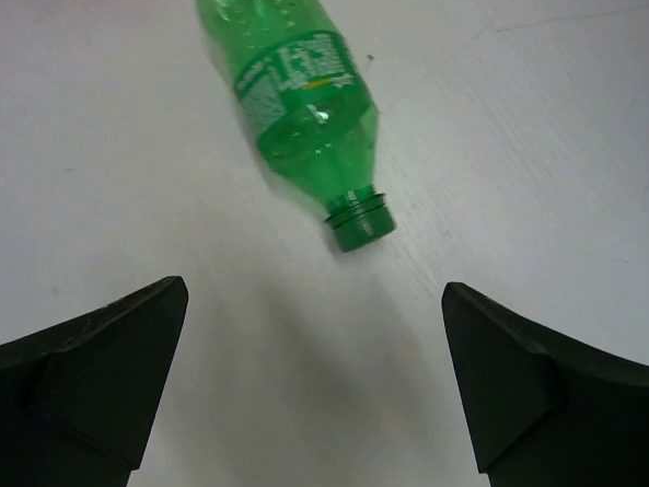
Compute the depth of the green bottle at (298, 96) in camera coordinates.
18.4 cm.

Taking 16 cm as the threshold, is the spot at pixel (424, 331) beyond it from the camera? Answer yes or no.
Yes.

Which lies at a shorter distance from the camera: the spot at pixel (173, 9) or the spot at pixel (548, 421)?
The spot at pixel (548, 421).

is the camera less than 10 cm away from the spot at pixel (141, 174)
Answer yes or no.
No.

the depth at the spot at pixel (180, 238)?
24.3 cm.

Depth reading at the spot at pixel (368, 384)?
23.3 cm.

